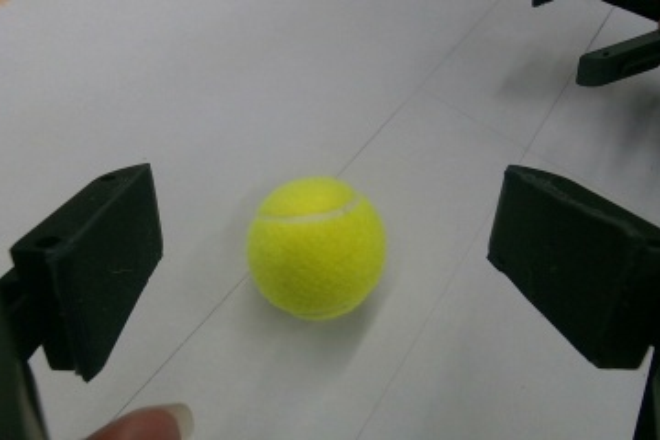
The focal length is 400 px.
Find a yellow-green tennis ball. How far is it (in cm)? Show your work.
Position in the image: (316, 242)
Edges: (317, 178), (317, 318)
Span in the image = 318 - 178 = 140 px
Physical span ≈ 6.2 cm
Distance = focal length × physical span / span in the image = 400 × 6.2 / 140 = 17.7 cm
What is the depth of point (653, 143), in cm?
31.0
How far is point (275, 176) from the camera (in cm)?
25.4
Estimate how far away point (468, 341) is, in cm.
21.2
